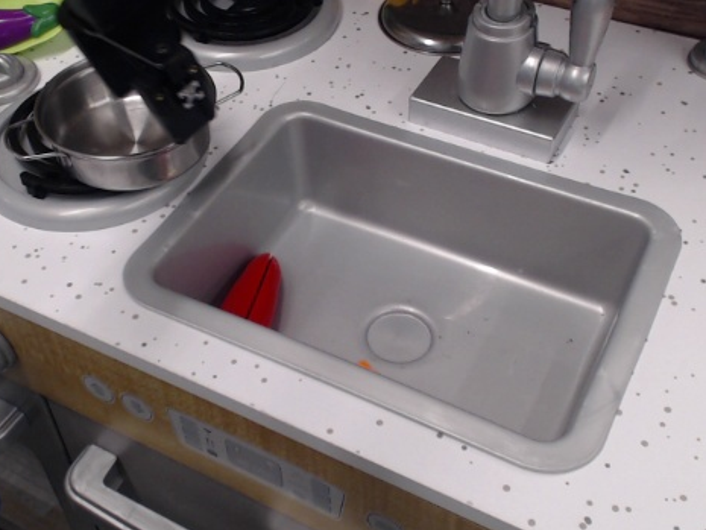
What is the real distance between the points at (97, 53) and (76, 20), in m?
0.023
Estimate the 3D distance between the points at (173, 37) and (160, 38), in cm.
0.6
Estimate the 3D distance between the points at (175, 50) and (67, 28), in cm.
8.6
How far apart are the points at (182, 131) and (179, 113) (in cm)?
0.9
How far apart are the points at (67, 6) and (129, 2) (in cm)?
5.4
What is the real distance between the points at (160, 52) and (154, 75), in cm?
1.7
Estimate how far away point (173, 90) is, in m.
0.412
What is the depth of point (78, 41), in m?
0.449
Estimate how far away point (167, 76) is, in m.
0.406
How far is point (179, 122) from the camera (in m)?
0.430
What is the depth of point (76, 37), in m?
0.447
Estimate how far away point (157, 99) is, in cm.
41.0
